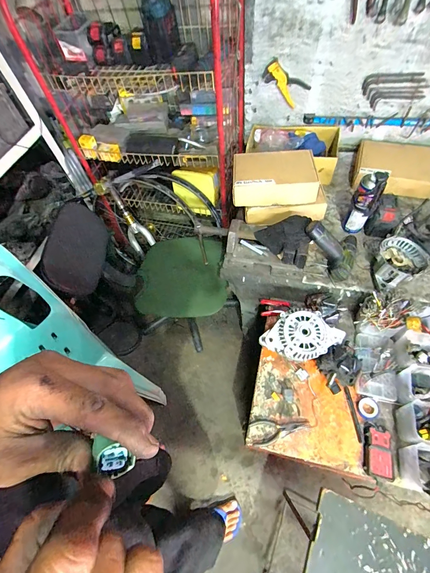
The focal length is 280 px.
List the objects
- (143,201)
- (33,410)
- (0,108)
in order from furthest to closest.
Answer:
(143,201) > (0,108) > (33,410)

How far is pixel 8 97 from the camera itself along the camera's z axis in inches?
41.47

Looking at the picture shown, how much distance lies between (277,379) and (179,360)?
70.2cm

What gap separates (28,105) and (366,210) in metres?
1.326

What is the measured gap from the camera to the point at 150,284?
131.1cm

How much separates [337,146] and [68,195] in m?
1.203

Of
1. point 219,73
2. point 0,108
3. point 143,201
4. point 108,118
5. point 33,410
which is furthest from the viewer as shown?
point 143,201

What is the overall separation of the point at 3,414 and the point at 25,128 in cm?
133.6

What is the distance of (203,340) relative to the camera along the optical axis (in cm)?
151.5

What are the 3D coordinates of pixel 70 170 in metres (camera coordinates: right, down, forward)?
(-0.677, -0.543, 1.327)

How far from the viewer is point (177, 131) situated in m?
1.220

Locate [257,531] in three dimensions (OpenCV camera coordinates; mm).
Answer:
(158, 909, 1050)

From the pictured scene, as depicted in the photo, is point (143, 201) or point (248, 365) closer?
point (248, 365)

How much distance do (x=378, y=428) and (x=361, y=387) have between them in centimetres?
10.0

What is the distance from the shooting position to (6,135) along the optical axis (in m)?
1.077

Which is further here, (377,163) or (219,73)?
(377,163)

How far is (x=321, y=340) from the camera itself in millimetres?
746

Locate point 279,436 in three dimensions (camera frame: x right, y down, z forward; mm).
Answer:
(166, 390, 736)

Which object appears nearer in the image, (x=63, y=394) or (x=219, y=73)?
(x=63, y=394)

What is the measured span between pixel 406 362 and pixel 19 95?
5.327ft

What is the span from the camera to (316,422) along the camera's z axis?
0.754 m

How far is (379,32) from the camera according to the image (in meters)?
0.872

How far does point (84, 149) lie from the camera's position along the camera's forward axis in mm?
1224
